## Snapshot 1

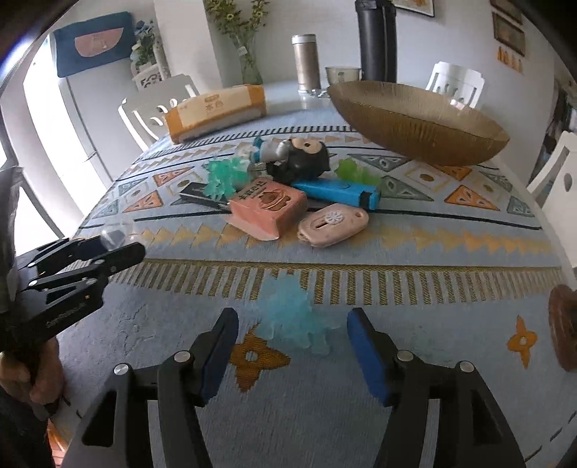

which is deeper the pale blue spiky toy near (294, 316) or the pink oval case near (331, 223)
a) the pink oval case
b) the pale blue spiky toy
a
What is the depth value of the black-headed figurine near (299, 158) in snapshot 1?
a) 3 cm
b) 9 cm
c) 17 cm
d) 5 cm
c
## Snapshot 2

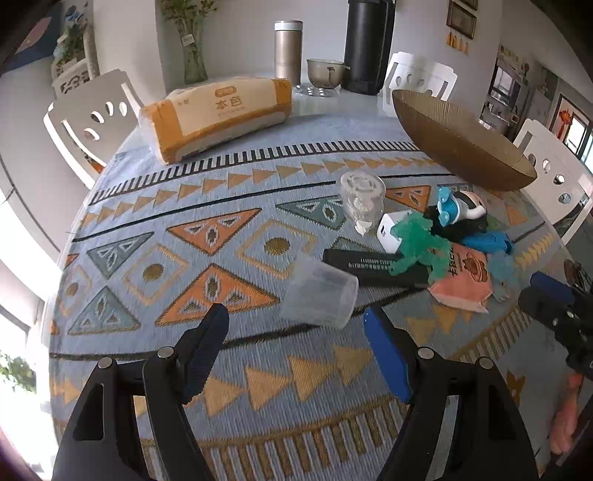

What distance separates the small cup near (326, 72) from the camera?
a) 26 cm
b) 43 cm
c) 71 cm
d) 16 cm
b
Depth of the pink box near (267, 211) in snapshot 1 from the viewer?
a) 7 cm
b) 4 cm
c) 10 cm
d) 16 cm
d
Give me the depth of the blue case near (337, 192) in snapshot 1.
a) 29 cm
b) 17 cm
b
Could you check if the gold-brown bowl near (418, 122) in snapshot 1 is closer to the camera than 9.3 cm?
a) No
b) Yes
a
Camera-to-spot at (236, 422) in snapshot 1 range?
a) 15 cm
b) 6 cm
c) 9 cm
c
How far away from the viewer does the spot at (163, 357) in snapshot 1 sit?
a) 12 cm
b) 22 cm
a
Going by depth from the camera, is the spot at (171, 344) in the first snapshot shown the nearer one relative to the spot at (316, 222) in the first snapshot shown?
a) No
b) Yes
b
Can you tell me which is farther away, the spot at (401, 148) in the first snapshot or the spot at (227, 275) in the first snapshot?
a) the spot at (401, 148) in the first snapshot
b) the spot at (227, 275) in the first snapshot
a
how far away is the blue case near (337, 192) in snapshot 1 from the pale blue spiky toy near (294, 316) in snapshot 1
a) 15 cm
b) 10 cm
b
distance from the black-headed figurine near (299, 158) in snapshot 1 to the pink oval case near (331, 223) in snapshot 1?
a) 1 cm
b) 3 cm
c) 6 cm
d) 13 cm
c
